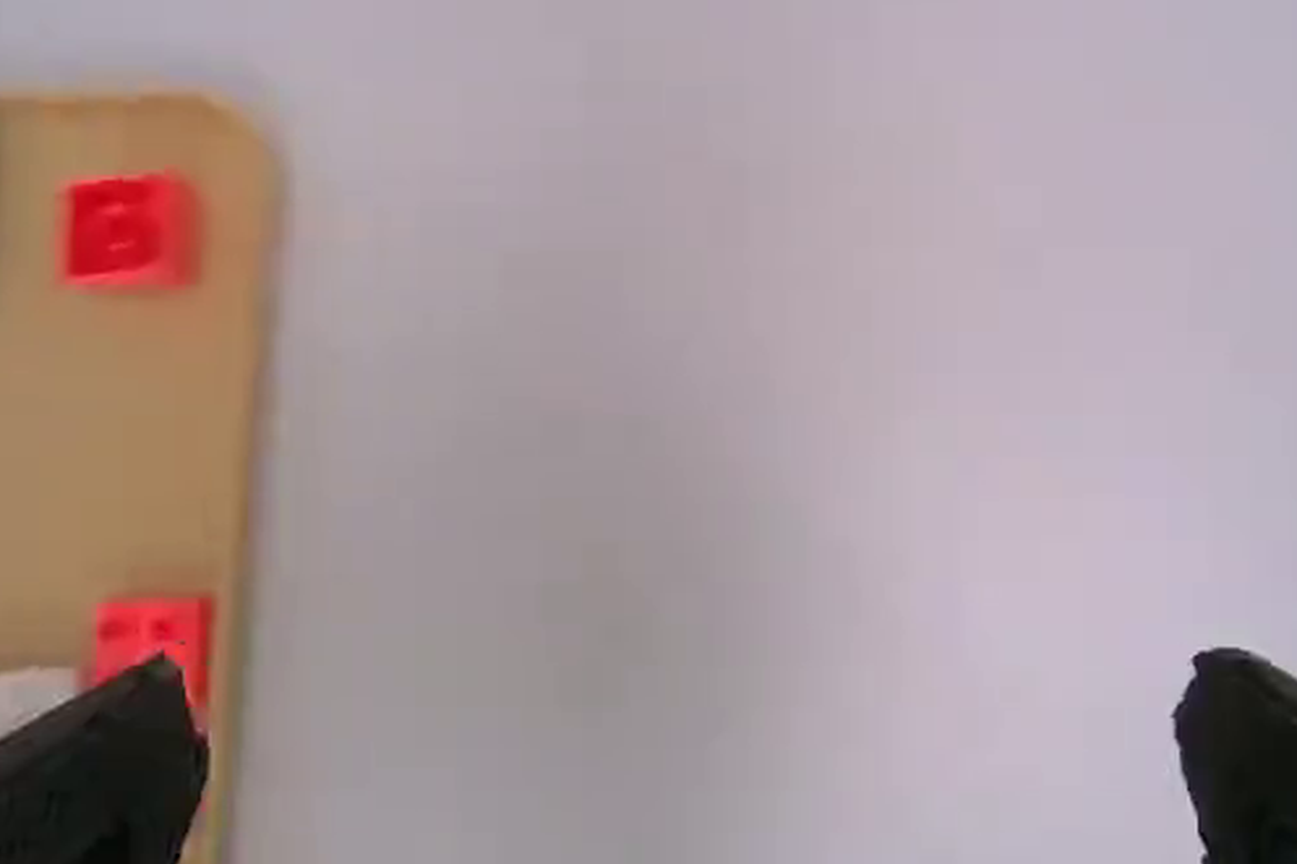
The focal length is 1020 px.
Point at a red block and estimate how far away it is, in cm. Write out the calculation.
Location: (129, 228)
Edge pixels: (127, 178), (127, 285)
Size in the image = 285 - 178 = 107 px
Real size: about 3.3 cm
Depth = focal length * real size / size in the image = 1020 * 3.3 / 107 = 31.5 cm
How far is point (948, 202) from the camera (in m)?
0.328
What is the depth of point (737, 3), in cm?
34.2
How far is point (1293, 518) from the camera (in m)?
0.308
